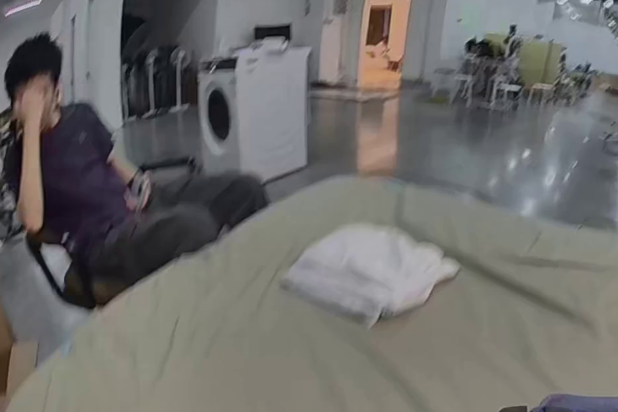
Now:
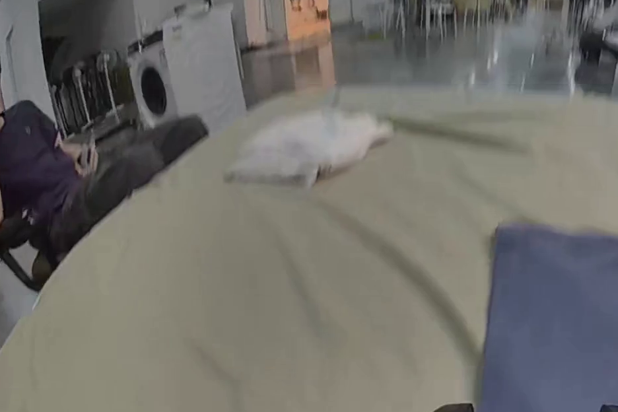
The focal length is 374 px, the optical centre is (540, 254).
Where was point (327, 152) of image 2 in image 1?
[391, 292]
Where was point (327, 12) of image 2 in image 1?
[399, 64]
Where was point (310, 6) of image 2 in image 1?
[384, 54]
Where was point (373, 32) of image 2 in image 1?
[440, 95]
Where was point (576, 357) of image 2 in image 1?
out of view
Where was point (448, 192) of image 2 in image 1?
[513, 371]
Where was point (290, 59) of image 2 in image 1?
[357, 106]
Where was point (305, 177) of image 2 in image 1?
[366, 317]
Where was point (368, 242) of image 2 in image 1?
out of view
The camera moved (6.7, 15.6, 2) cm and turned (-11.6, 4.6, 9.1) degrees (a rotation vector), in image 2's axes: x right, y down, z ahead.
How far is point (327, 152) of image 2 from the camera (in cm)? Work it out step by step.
Same point in image 1: (391, 292)
Lens distortion: too large to triangulate
Depth ~ 54.2 cm
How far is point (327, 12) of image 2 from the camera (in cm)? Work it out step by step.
Same point in image 1: (399, 64)
Lens distortion: too large to triangulate
Depth ~ 506.6 cm
